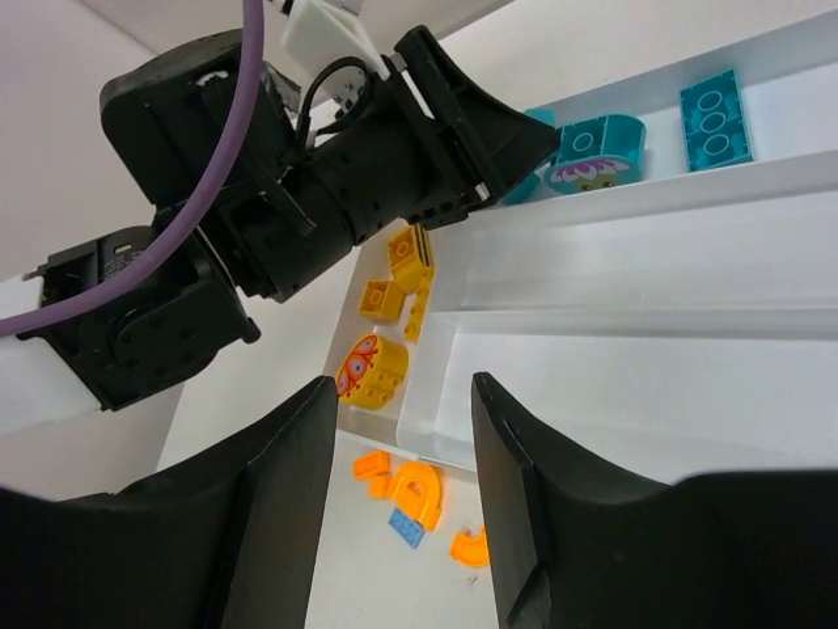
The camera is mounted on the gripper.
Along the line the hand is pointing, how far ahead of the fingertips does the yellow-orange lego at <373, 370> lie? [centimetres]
The yellow-orange lego at <373, 370> is 14.9 centimeters ahead.
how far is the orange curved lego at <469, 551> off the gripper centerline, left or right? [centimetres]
That's 3.6 centimeters right.
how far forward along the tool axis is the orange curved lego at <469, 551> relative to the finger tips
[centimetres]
The orange curved lego at <469, 551>: 1.6 centimeters.
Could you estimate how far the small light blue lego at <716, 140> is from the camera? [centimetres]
Looks like 29.1 centimeters.
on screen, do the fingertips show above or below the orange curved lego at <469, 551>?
In the shot, the fingertips are above the orange curved lego at <469, 551>.
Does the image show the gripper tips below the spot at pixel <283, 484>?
No.
